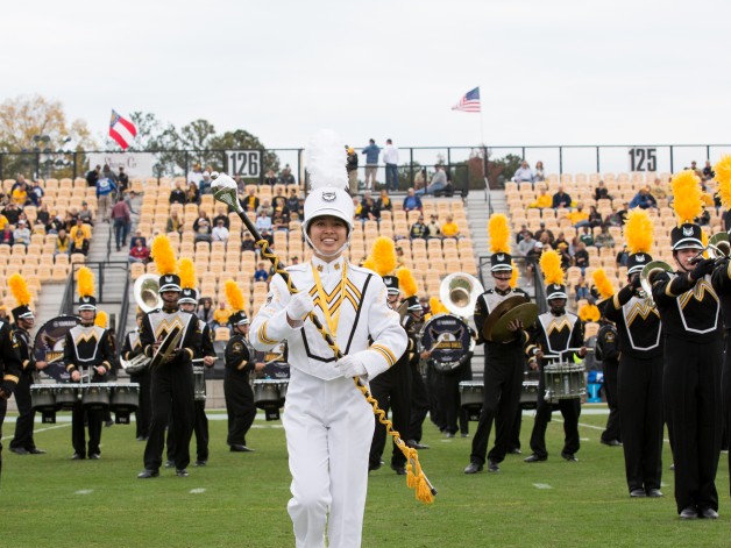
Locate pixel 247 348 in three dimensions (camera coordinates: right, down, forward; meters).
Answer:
(-1.55, 0.98, 19.80)

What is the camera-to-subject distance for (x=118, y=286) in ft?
119

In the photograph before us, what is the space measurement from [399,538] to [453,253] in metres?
28.1

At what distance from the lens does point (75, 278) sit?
36.5 meters

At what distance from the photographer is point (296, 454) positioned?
7029mm

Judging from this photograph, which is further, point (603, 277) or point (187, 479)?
point (603, 277)

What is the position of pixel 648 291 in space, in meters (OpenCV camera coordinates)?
(2.13, 0.13, 11.40)

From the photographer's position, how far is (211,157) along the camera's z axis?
43.9 meters

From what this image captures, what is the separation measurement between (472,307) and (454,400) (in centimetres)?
253

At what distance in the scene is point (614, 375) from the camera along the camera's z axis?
758 inches

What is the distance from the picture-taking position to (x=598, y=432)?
22.3 m

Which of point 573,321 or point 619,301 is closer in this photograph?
point 619,301

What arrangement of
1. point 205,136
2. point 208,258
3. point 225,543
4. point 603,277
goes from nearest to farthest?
point 225,543, point 603,277, point 208,258, point 205,136

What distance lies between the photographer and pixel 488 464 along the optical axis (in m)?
16.1

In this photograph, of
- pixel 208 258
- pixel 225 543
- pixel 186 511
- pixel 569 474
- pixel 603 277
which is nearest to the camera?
pixel 225 543

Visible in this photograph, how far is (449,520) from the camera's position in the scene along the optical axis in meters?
10.6

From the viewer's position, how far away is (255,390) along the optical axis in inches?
819

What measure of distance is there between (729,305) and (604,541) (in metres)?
1.65

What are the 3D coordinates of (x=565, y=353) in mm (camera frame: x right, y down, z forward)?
(2375, 943, 18001)

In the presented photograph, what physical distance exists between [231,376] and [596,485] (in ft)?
24.3

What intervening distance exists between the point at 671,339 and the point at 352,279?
401cm

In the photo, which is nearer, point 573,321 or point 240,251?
point 573,321

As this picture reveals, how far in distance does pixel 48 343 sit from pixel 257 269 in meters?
15.8
